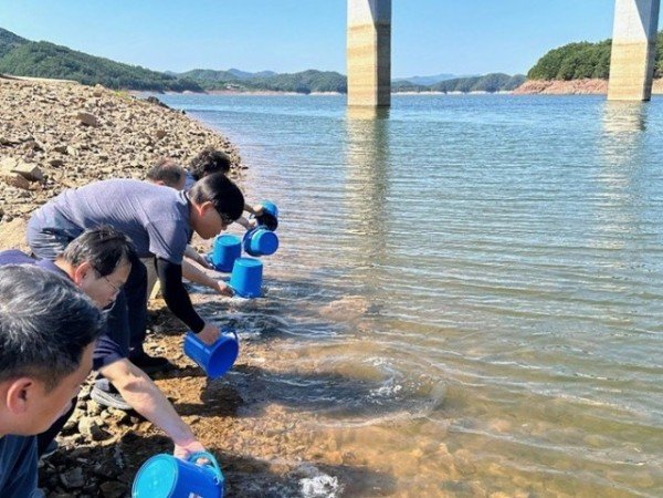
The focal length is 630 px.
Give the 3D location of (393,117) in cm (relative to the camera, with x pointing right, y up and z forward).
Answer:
(370, 775, 3728)

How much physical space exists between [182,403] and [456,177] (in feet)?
32.1

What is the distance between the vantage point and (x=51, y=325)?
4.23 feet

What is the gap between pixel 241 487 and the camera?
116 inches

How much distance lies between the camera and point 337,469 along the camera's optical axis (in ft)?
10.2

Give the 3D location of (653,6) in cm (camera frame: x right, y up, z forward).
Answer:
(2494, 1878, 4875)

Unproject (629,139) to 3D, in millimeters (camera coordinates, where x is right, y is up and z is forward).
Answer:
(9052, 3308, 19141)

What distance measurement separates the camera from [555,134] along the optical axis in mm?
22016

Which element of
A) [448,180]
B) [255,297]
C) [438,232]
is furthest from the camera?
[448,180]

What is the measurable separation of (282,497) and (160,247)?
1.37 meters

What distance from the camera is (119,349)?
2.88 m

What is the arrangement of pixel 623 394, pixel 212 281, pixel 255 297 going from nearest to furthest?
1. pixel 623 394
2. pixel 212 281
3. pixel 255 297

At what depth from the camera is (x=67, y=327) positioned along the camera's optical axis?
1.31 metres

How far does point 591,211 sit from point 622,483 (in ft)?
21.6

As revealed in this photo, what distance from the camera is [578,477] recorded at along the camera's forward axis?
3.01m

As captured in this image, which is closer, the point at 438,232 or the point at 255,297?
the point at 255,297

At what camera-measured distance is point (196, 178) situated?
207 inches

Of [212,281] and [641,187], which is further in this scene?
[641,187]

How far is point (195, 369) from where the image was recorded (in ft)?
13.6

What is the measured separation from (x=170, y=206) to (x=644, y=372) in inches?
122

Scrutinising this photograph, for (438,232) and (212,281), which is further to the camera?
(438,232)

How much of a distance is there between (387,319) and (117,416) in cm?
229

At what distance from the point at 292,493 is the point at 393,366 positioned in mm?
1436
